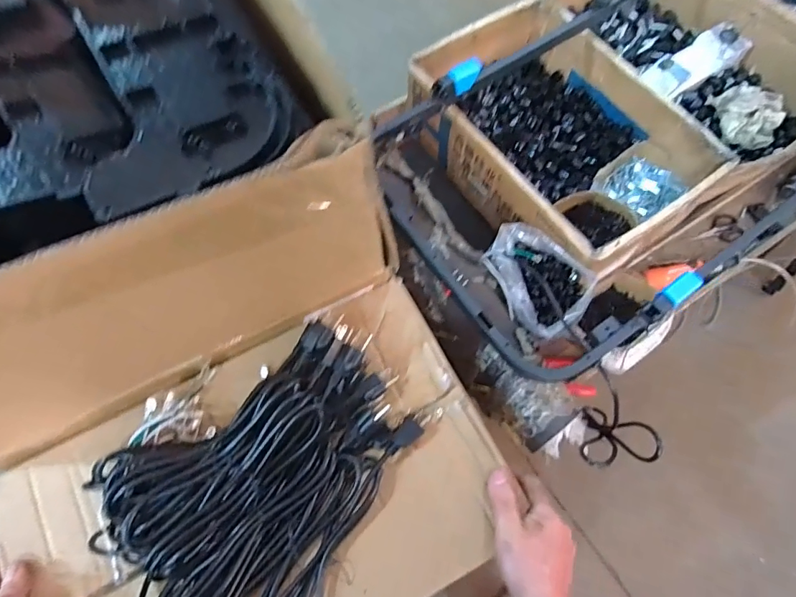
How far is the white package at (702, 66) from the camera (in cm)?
99.6
